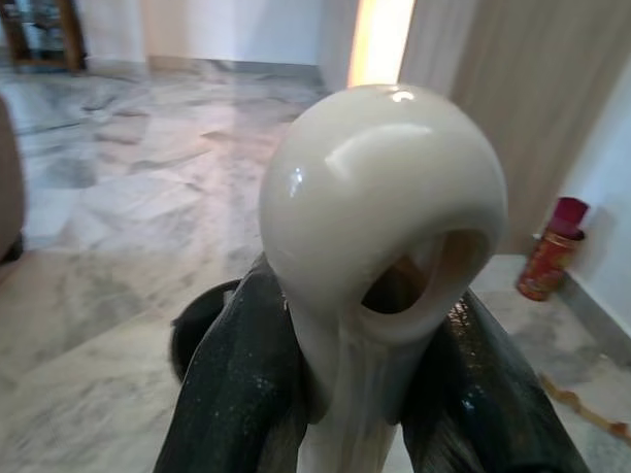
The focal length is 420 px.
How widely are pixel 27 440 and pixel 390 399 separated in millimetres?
1054

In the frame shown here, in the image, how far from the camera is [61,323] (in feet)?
3.40

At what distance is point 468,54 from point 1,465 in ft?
4.49

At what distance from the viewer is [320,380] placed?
0.06m

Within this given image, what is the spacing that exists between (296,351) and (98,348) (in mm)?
1089

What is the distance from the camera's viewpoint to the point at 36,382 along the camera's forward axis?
36.15 inches

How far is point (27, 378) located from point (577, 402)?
4.174ft

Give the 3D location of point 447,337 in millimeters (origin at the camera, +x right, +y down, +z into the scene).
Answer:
(22, 17, 70)

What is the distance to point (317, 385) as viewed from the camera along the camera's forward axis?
0.06m

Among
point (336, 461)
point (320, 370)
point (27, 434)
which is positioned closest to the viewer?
point (320, 370)

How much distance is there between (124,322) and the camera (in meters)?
1.06

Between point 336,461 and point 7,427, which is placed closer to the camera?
point 336,461

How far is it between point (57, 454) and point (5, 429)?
0.13 m

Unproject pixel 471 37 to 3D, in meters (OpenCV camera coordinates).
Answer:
(0.386, -0.493, 1.030)

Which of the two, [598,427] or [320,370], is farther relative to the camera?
[598,427]

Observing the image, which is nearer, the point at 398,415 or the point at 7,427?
the point at 398,415

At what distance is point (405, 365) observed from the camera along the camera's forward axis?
63 millimetres

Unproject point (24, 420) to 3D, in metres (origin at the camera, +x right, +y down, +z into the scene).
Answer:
(-0.605, 0.383, 0.869)

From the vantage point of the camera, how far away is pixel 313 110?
7.2 cm

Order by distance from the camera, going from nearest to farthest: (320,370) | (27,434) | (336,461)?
(320,370) → (336,461) → (27,434)

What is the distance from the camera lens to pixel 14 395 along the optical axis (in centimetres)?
89.8

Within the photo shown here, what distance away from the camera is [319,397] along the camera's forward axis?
66 mm

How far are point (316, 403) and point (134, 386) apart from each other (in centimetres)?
100.3
